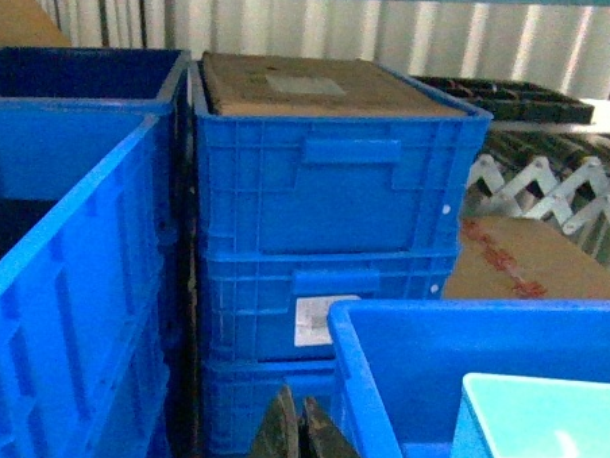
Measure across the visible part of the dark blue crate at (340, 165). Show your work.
Real span ~ 30.7 cm
Edges: (197, 159), (467, 171)
Span in pixels = sqrt((467 - 197)**2 + (171 - 159)**2) = 270 px
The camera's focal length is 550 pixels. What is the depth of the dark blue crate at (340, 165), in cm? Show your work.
Depth = focal length * real span / span in pixels = 550 * 30.7 / 270 = 62.5 cm
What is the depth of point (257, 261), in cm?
63.6
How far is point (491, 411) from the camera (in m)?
0.519
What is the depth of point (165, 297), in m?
0.699
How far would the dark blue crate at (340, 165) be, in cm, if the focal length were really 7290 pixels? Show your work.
Depth = focal length * real span / span in pixels = 7290 * 30.7 / 270 = 828.9 cm
